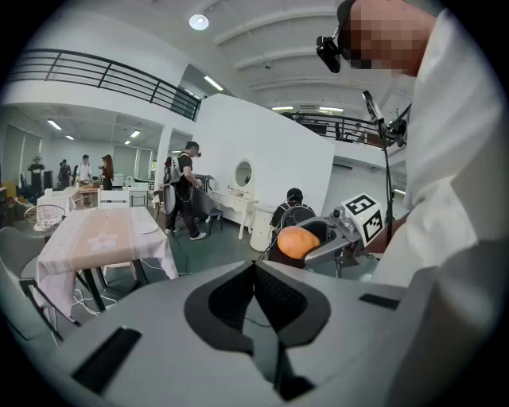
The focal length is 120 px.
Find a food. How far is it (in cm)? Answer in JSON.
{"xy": [296, 241], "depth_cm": 20.3}
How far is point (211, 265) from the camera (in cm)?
142.2
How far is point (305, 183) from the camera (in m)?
2.073
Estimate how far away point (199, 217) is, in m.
2.558
